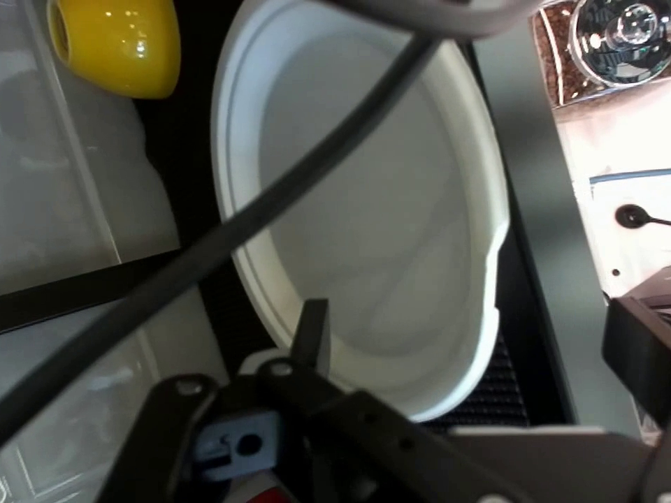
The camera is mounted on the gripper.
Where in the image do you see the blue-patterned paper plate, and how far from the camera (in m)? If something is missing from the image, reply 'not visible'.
not visible
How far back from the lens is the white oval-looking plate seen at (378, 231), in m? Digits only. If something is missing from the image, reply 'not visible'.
0.250
